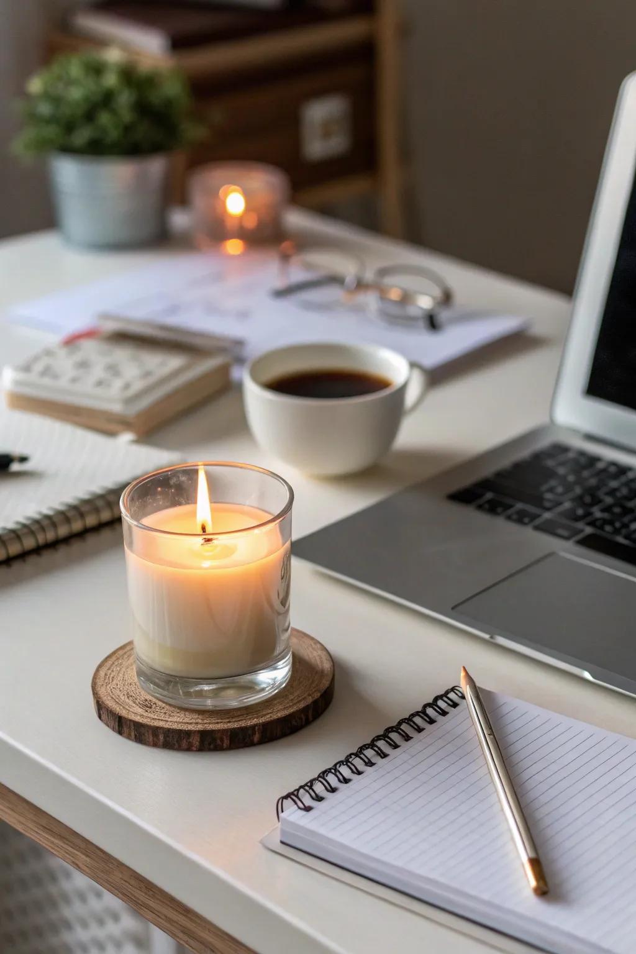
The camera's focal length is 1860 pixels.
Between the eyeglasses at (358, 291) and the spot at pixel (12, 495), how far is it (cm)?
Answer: About 41.2 cm, straight-line.
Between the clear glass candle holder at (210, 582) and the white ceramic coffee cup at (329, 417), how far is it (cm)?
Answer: About 22.5 cm, straight-line.
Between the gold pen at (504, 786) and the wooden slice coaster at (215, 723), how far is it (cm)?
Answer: About 12.7 cm, straight-line.
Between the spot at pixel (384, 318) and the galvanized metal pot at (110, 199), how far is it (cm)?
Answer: About 25.6 cm, straight-line.
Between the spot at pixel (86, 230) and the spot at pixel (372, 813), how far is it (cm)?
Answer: About 76.0 cm, straight-line.
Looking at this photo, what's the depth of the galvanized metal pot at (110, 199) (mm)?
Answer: Maybe 1382 mm.
